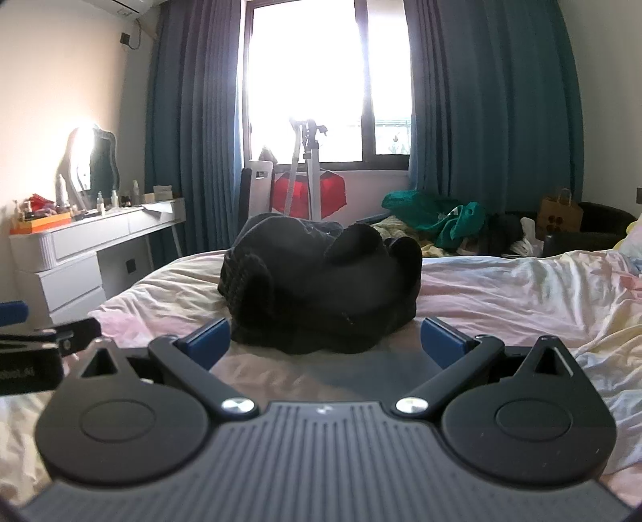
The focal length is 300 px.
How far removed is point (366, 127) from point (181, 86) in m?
1.44

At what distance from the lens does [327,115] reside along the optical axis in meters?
1.98

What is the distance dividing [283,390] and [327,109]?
2.02m

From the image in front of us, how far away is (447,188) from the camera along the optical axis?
5.670ft

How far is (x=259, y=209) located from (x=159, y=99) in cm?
148.9

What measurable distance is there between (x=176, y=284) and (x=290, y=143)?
66.38 inches

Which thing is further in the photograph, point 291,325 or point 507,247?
point 507,247

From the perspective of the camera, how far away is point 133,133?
1.81 m

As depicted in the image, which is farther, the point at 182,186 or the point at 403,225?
the point at 182,186

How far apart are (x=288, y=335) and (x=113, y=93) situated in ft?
7.25

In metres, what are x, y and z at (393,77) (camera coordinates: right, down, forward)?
(0.462, -1.243, 1.817)

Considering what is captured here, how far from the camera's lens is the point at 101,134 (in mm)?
1453

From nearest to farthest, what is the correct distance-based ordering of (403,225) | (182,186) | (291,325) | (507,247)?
(291,325), (507,247), (403,225), (182,186)

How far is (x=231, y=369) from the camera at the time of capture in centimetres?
40.0

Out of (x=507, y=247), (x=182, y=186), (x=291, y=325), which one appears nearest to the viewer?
(x=291, y=325)

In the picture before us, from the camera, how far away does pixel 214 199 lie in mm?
2005

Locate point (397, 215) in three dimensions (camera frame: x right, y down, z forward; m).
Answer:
(0.398, -0.220, 1.668)

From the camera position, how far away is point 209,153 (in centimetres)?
193.3

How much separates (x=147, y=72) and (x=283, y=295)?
2.48 meters

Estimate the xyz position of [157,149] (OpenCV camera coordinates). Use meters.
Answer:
(-1.329, -0.817, 1.975)

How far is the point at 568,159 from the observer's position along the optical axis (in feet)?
4.85

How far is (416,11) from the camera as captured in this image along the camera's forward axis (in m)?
1.44

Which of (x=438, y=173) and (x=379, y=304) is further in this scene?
(x=438, y=173)
